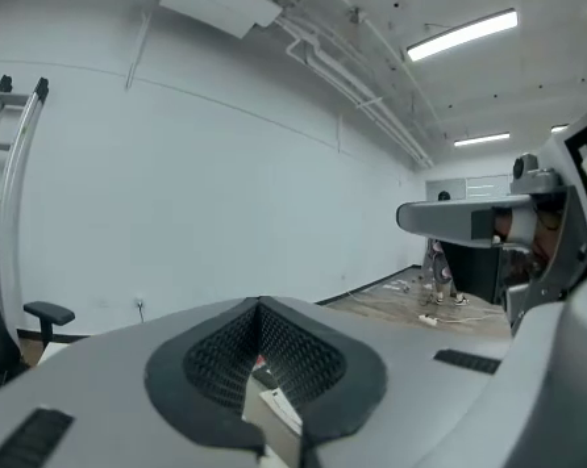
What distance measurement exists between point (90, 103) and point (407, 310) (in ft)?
13.240

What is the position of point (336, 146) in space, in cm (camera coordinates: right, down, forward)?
(62.9, -119.9, 261.6)

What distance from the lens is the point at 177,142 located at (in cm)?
130.4

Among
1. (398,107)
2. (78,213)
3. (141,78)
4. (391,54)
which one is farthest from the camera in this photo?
(398,107)

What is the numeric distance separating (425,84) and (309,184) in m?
2.823

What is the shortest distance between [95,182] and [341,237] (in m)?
2.790

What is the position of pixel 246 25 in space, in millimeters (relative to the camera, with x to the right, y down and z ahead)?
(-351, -1941, 1211)

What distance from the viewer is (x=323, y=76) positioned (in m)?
1.894

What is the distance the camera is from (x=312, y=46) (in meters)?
1.542

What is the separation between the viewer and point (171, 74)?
3.793ft

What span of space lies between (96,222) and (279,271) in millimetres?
1727

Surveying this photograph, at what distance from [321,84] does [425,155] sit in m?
3.301

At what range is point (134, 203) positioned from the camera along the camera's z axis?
45.84 inches

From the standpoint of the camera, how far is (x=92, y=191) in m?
0.943

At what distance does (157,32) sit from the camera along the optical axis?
95.4 cm

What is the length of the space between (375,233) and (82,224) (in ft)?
12.646

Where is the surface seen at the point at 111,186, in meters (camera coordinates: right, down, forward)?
(-1.293, -0.303, 1.028)

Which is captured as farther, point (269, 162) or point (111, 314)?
point (269, 162)

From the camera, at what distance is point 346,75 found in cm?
189.1

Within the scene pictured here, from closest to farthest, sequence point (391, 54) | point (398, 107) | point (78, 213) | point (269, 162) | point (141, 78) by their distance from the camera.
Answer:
1. point (78, 213)
2. point (141, 78)
3. point (269, 162)
4. point (391, 54)
5. point (398, 107)

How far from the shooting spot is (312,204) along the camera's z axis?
2.366m

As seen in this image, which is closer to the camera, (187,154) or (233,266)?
(187,154)

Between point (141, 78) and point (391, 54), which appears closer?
point (141, 78)
